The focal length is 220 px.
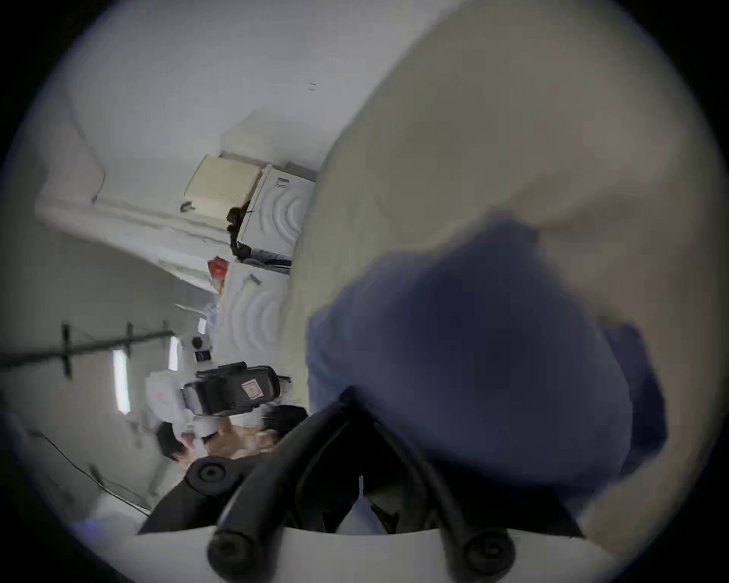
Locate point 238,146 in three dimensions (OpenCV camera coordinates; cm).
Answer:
(-73.4, -84.7, 92.4)

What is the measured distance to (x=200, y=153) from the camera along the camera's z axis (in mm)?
941

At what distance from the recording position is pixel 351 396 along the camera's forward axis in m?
0.095

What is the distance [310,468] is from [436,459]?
41 millimetres

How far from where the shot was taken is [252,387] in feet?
0.656

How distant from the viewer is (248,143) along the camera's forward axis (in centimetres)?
90.8

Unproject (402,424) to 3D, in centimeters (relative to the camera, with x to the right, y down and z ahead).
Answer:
(1.4, 5.0, 7.1)

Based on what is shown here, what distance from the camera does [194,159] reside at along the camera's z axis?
98.5 centimetres

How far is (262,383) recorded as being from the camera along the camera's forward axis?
0.202 m

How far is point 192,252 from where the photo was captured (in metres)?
1.447

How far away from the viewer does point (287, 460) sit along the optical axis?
5.0 cm

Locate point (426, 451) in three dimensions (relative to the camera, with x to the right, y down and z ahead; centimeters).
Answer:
(2.1, 5.3, 5.8)

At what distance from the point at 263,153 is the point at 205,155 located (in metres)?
0.470

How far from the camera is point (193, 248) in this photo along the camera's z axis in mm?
1458
